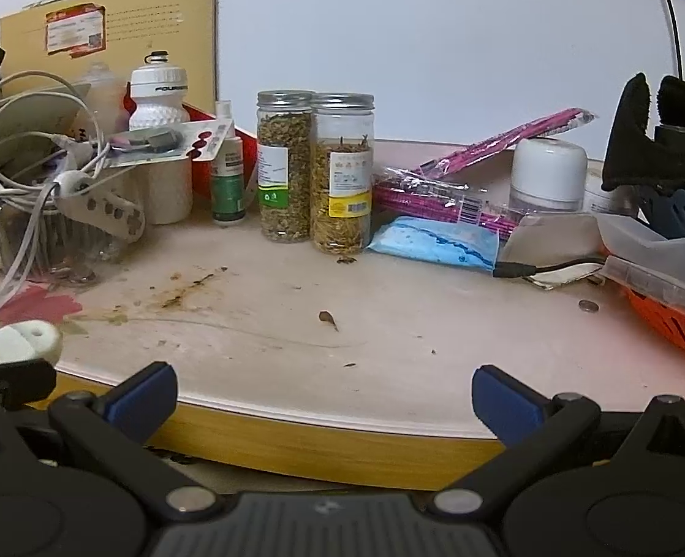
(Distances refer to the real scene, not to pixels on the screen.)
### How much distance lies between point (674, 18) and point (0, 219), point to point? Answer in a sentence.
The distance of point (674, 18) from point (0, 219) is about 84.6 cm.

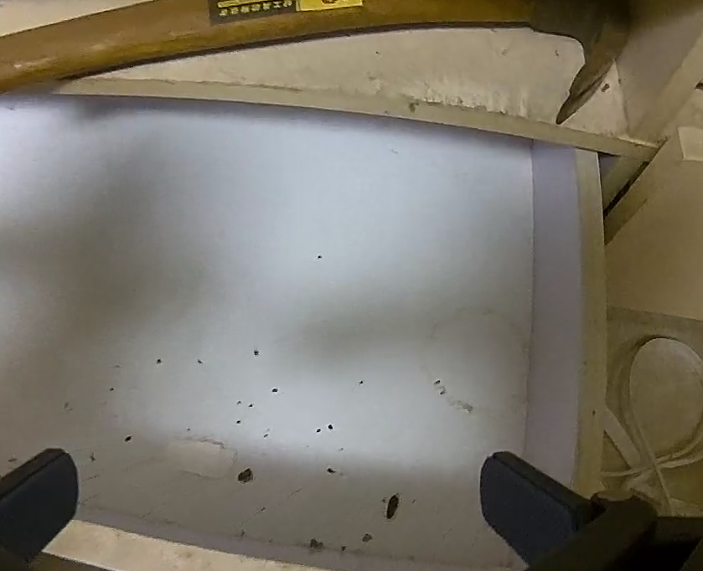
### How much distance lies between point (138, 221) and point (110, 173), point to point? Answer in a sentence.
The distance of point (138, 221) from point (110, 173) is about 3.8 cm.

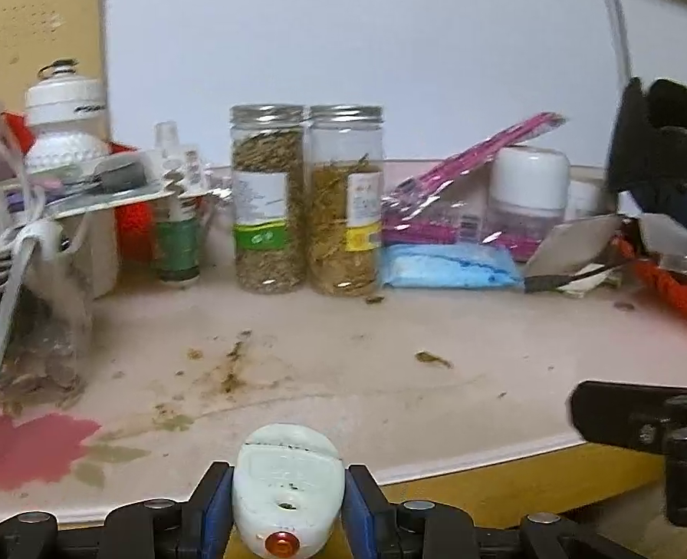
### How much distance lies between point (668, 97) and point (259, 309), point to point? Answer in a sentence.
The distance of point (668, 97) from point (259, 309) is about 42.4 cm.

